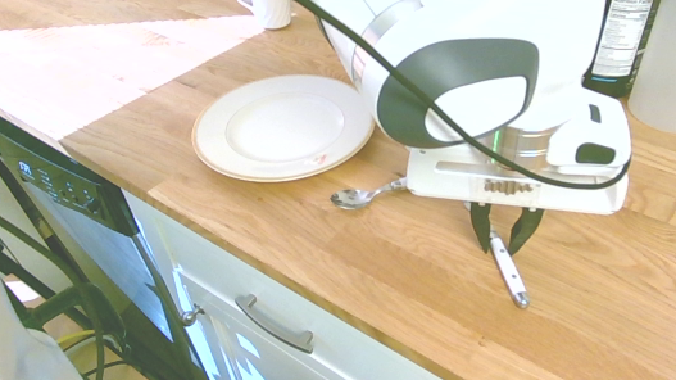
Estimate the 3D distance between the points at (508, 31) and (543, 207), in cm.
21.8
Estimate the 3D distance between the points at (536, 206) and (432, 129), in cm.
20.1
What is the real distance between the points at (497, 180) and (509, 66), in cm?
17.4
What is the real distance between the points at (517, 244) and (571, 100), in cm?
20.7
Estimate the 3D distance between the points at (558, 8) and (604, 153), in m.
0.14
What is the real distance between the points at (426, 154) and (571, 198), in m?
0.14
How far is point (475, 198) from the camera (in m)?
0.48
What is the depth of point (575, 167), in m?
0.41
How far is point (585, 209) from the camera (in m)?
0.46
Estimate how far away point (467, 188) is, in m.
0.47
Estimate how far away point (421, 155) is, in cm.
45.3
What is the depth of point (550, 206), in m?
0.47
